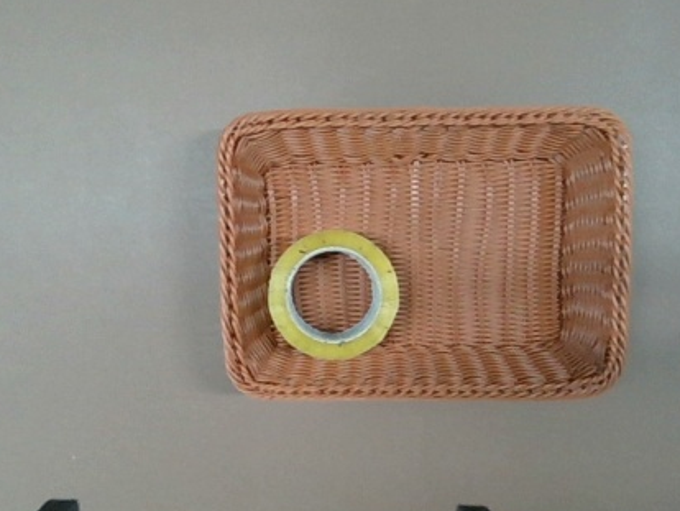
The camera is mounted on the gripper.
point <122, 436> distance from lens	0.598 m.
point <370, 86> distance from lens	0.601 m.
point <418, 286> distance from lens	0.606 m.
point <166, 71> distance from lens	0.596 m.
